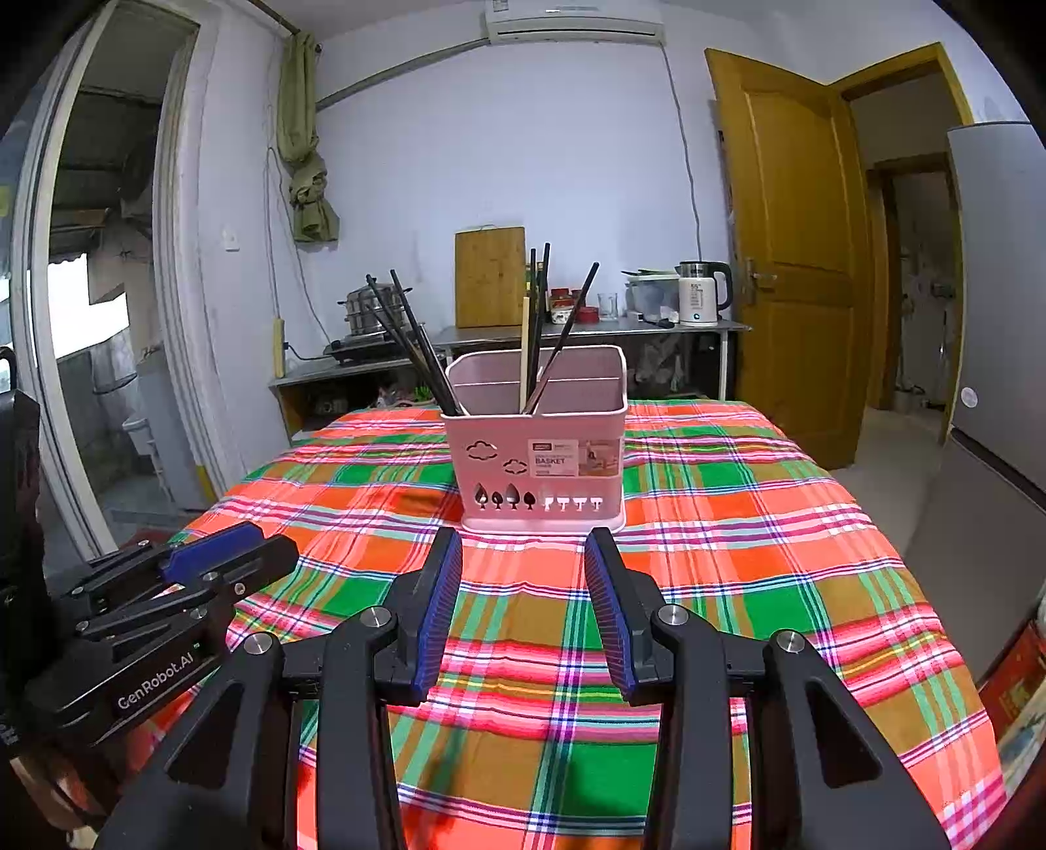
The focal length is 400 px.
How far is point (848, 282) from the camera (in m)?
1.262
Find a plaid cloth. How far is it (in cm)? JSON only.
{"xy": [524, 748], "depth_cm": 16.0}
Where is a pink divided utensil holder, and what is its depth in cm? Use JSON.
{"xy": [542, 473], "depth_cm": 32.1}
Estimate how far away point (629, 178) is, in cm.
149.4
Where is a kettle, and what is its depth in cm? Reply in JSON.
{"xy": [699, 293], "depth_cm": 125.1}
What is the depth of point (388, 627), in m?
0.075
